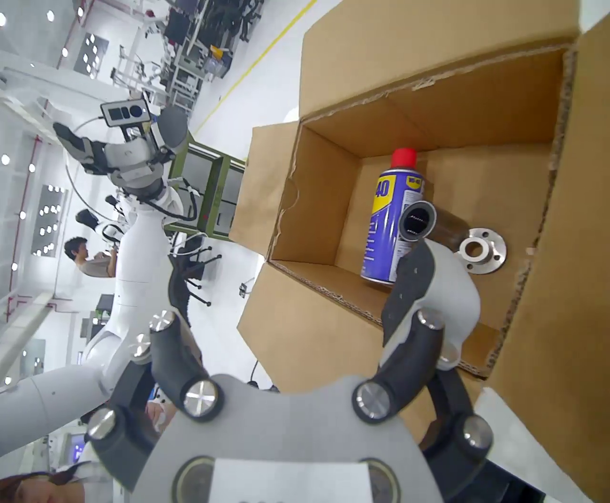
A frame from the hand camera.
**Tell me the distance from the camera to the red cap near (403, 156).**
I'd estimate 32.5 centimeters.

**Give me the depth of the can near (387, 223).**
Somewhere near 31.1 centimeters.

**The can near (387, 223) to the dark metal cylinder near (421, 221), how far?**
About 4.4 centimeters apart.

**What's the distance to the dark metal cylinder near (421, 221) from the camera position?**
Approximately 28.2 centimeters.

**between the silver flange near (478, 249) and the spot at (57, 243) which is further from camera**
The spot at (57, 243) is further away.

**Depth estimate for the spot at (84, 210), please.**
222.7 centimeters or so.

